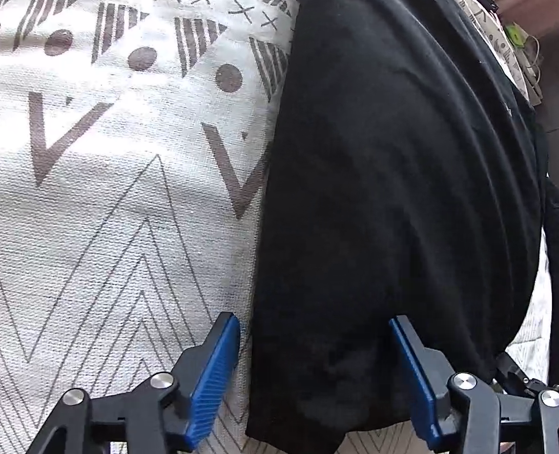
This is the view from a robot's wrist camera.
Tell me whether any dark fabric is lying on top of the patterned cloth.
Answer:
Yes, a piece of dark fabric is lying on the patterned cloth.
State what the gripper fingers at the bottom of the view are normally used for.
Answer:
Grasping and holding objects
How far is the patterned bedspread seen at (71, 180) from where the picture was taken? I need it in millimeters. No need to be exact.
Answer:
90
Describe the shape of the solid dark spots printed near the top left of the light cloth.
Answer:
The spots are round, like filled circles.
What's the distance to the large black garment seen at (394, 180) from the camera position? I need it in millimeters. No need to be exact.
Answer:
124
What is the depth separation between pixel (189, 432) and pixel (522, 230), the farther of the two? I need it in millimeters. No need to be exact.
Answer:
89
From the camera's point of view, which is nearer: pixel (264, 49) or pixel (123, 318)?
Answer:
pixel (123, 318)
